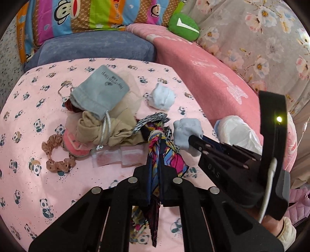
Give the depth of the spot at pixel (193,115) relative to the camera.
~33.0 cm
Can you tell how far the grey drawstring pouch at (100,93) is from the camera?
~17.1 cm
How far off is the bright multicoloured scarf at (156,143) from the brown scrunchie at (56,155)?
~18.4 cm
